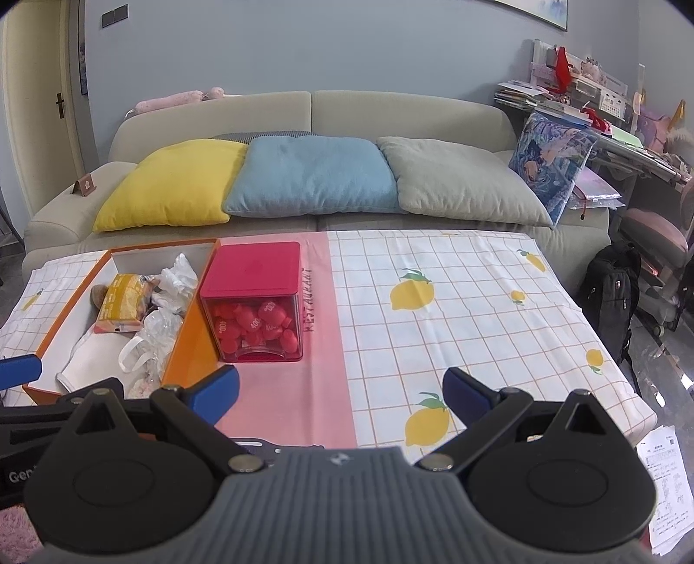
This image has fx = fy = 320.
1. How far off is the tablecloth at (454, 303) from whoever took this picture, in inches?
Approximately 20.9 in.
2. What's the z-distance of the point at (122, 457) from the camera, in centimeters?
Approximately 4.9 cm.
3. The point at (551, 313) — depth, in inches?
Approximately 20.0 in.
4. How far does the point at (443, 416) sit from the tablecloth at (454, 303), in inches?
Approximately 8.8 in.
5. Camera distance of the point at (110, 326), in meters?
Approximately 0.364 m.
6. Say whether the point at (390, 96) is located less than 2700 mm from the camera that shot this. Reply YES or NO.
YES.
